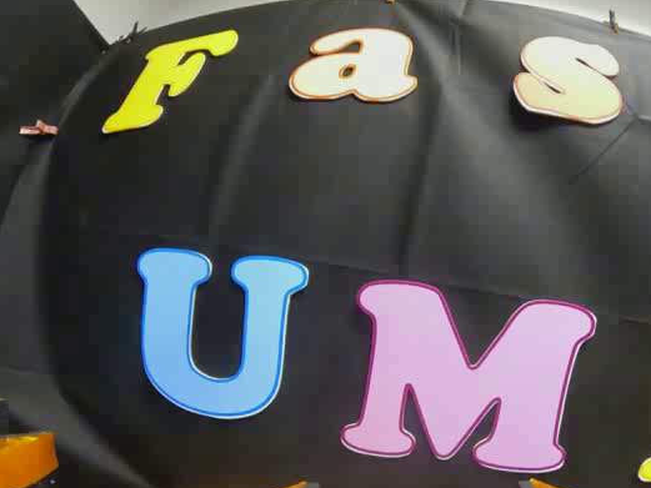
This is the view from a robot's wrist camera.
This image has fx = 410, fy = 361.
Q: Camera-to-spot at pixel (310,70) range, in centimetres?
A: 64
Q: how far between the spot at pixel (113,362) and the spot at pixel (234,146)
Answer in centimetres.
A: 49
Q: What is the depth value of the spot at pixel (218,401), in centimetres?
A: 58
